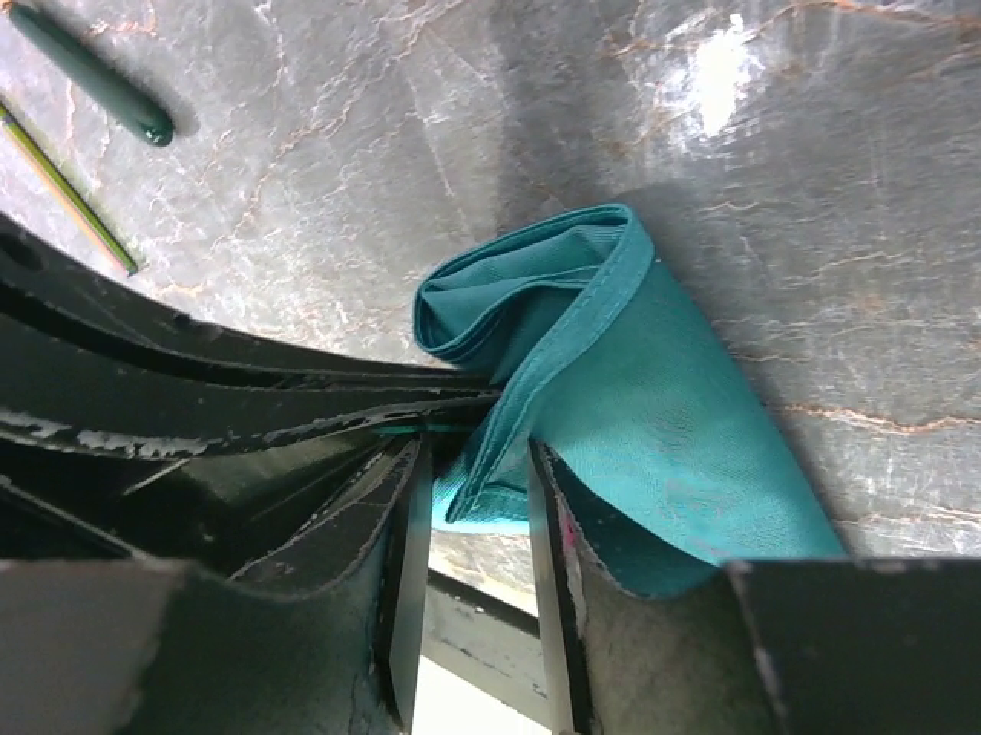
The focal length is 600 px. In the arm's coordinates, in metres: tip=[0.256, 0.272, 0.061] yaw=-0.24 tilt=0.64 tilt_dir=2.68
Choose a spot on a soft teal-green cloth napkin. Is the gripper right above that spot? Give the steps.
Soft teal-green cloth napkin: pixel (629, 414)
Going straight down, the gripper lands at: (484, 447)
Gap right in the image ≈ 0.025 m
Gap up in the image ≈ 0.004 m
Image right, in the arm's axes = (cos(yaw), sin(yaw)) = (cos(-0.24), sin(-0.24)) = (0.971, -0.238)
Image up, in the arm's axes = (-sin(yaw), cos(yaw)) = (0.238, 0.971)
Move = gap right × image right + gap up × image up = 0.025 × (0.971, -0.238) + 0.004 × (0.238, 0.971) = (0.025, -0.002) m
New position = tip + move = (0.256, 0.272) + (0.025, -0.002) = (0.281, 0.270) m
Length of the move = √(0.025² + (-0.002)²) = 0.025 m
Lined up (within 0.02 m)? 0.025 ≥ 0.02, so no
